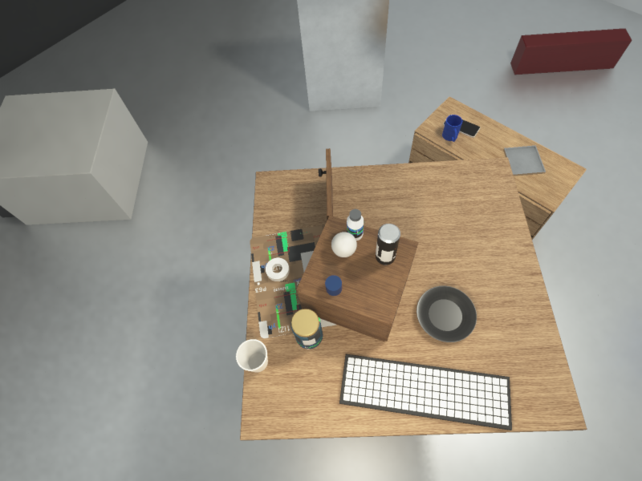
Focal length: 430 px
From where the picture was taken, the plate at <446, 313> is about 122 centimetres away.
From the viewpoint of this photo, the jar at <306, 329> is 109 centimetres away.
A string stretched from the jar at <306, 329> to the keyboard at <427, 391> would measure 36 centimetres.
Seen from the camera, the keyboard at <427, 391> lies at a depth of 112 centimetres.
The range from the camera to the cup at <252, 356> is 120 centimetres.
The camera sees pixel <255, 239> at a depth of 138 centimetres.
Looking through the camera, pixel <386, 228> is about 103 centimetres away.
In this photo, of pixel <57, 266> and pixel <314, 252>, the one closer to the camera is pixel <314, 252>.
